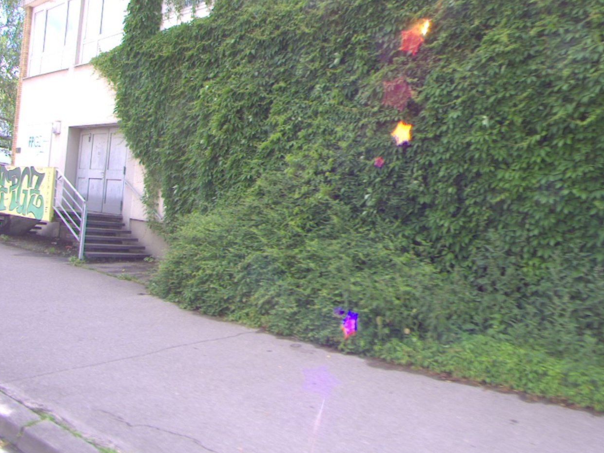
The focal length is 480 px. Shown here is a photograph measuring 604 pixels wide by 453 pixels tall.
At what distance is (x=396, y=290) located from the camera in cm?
550

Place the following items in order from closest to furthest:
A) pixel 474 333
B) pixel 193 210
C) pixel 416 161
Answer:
pixel 474 333, pixel 416 161, pixel 193 210

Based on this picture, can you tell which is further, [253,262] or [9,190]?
[9,190]

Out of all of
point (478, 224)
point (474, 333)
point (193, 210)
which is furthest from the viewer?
point (193, 210)

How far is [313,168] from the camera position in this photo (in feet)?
23.4

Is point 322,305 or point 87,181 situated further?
point 87,181

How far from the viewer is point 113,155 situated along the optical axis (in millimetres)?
13535

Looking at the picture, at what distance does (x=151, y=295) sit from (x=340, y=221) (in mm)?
3153

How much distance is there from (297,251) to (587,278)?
11.5 ft

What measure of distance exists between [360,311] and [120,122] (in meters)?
9.58

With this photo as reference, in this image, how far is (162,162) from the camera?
10717mm

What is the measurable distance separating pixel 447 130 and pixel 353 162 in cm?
142

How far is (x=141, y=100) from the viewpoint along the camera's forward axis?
11.5 meters

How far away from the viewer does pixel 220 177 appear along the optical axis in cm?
893

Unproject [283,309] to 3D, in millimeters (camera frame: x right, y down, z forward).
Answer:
(-209, 971, 5856)

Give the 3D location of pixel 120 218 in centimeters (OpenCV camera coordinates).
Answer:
(-437, -19, 1230)

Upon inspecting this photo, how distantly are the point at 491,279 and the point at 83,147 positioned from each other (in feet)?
42.6

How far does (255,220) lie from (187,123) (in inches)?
158

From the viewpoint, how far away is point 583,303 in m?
4.79

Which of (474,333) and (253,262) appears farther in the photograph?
(253,262)

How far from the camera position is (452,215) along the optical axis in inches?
234

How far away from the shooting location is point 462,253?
5.81 m

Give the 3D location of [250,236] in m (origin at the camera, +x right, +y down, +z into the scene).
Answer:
(-0.73, 0.14, 7.07)
